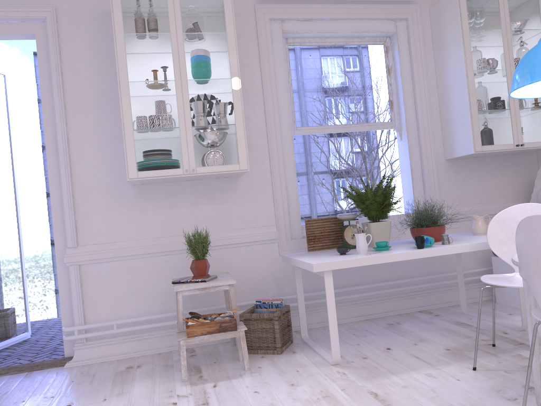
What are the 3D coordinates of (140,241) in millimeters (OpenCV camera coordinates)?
(-957, 286, 3457)

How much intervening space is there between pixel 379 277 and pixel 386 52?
1.95m

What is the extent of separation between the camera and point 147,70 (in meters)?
3.13

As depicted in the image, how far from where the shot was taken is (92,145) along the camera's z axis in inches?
134

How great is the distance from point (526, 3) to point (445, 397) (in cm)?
328

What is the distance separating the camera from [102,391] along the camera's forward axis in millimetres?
2710

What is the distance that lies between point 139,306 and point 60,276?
60cm

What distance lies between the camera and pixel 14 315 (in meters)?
4.05

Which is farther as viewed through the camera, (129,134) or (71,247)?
(71,247)

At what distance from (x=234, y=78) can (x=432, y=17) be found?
1960 mm

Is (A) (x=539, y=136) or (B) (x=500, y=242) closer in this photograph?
(B) (x=500, y=242)

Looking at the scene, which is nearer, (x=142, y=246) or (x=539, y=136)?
(x=142, y=246)

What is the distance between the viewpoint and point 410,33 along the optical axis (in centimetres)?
403

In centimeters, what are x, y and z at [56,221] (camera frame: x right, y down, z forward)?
(-154, 14, 338)

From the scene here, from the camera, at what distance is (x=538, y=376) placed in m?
1.98

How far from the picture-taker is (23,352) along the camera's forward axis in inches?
150

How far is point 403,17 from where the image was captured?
4014 mm

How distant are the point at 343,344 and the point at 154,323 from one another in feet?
4.55

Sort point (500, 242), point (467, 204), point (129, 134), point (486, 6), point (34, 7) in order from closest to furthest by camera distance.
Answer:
1. point (500, 242)
2. point (129, 134)
3. point (34, 7)
4. point (486, 6)
5. point (467, 204)

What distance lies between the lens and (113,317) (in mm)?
3401

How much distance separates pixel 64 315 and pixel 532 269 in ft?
9.86

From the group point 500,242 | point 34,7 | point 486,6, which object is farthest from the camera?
point 486,6

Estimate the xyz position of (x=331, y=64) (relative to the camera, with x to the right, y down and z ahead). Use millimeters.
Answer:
(522, -1183, 4012)
